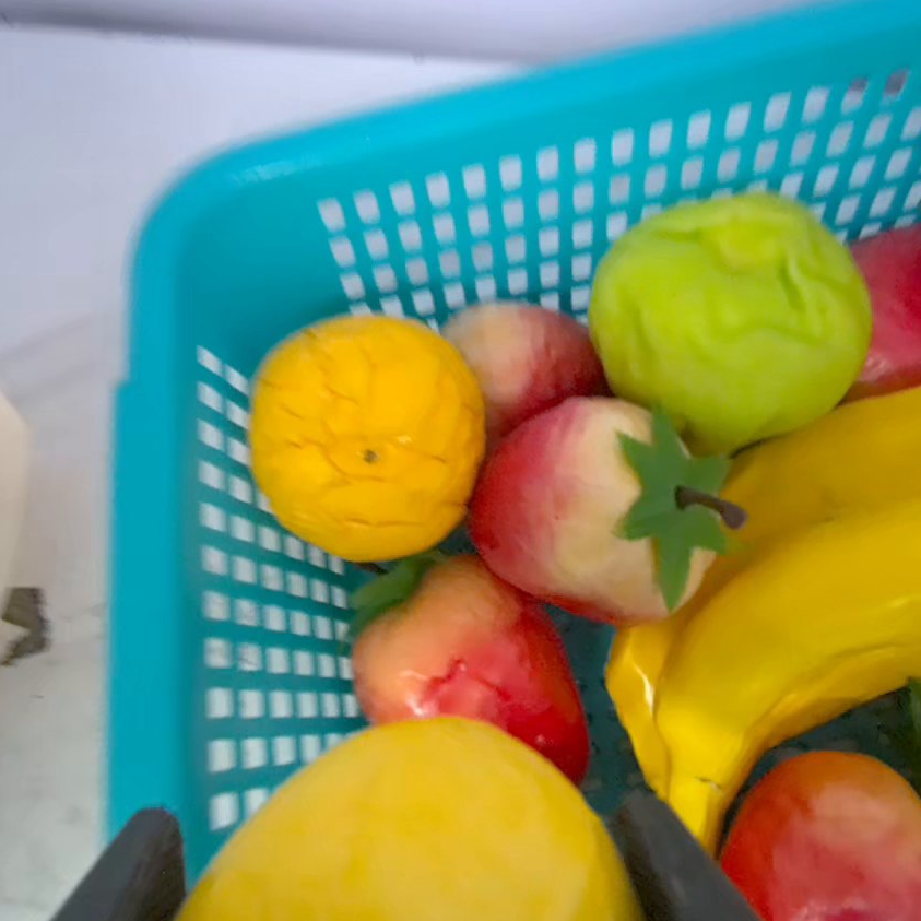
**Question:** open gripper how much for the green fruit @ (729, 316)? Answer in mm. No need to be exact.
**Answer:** 68 mm

